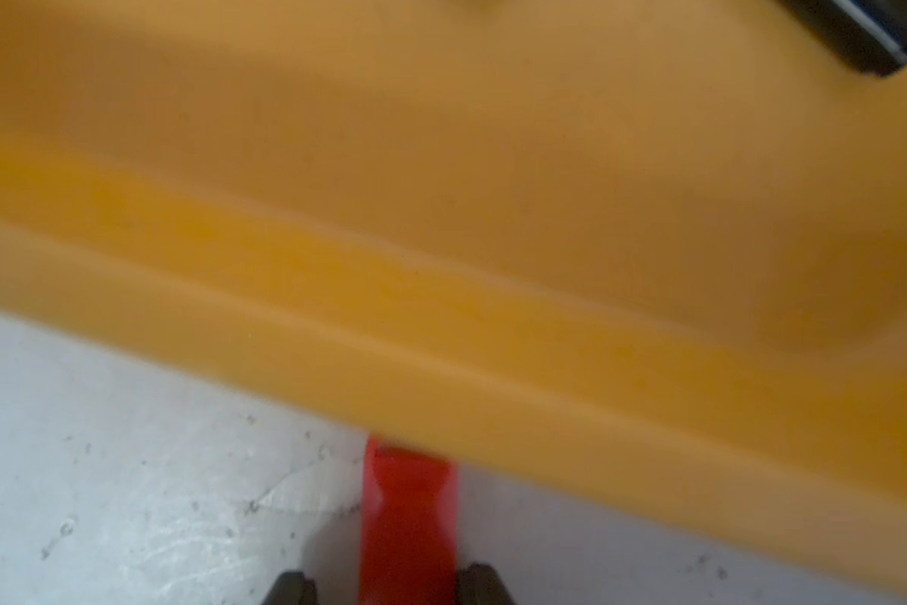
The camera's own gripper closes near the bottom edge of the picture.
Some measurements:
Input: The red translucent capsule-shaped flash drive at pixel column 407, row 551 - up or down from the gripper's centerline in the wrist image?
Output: up
